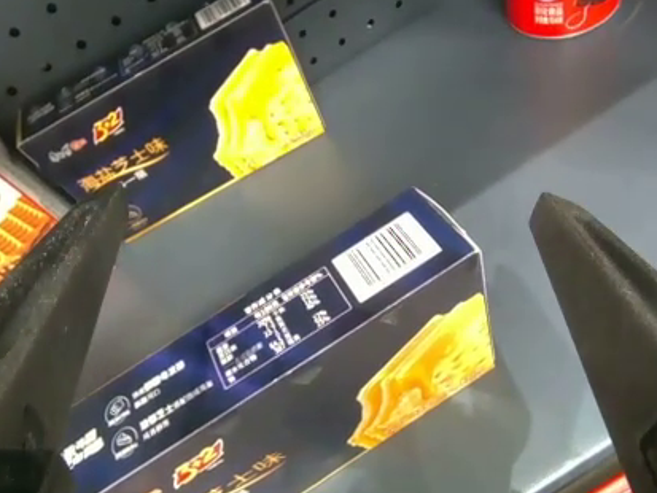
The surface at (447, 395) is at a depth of 241 mm.
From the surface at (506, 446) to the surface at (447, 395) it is 31 mm.
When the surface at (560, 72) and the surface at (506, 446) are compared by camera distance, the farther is the surface at (560, 72).
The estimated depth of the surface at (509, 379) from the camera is 246 mm.
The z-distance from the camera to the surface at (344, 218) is 315 mm.
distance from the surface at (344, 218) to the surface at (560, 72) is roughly 160 mm
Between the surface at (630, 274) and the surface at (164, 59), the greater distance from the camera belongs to the surface at (164, 59).
